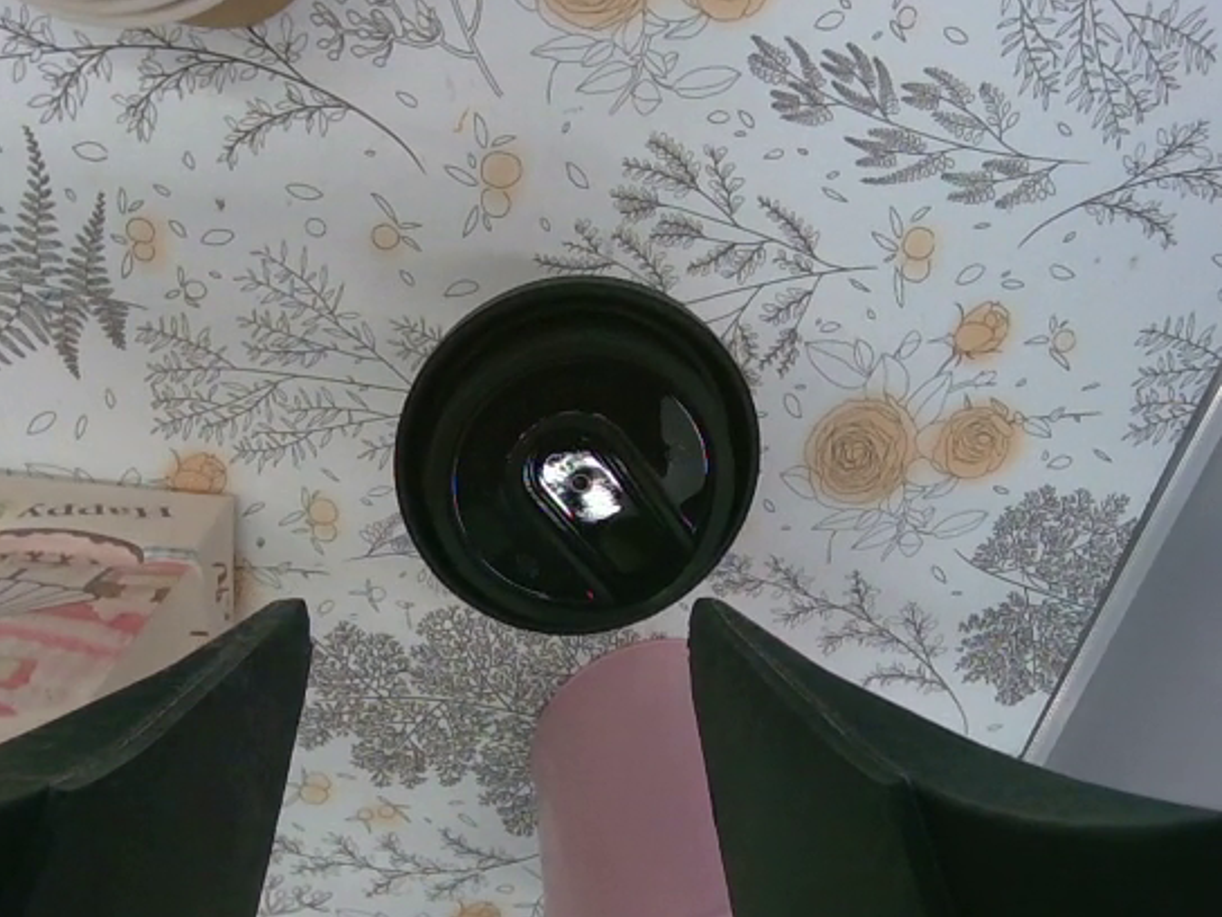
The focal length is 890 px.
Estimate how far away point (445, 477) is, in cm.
20.4
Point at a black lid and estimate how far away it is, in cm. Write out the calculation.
Location: (576, 459)
Edge pixels: (396, 456), (758, 456)
Apparent size = 758 - 396 = 362 px
Real size ≈ 8.5 cm
Distance from the camera = focal length * real size / apparent size = 890 * 8.5 / 362 = 20.9 cm
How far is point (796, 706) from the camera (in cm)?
9.6
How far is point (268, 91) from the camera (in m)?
0.269
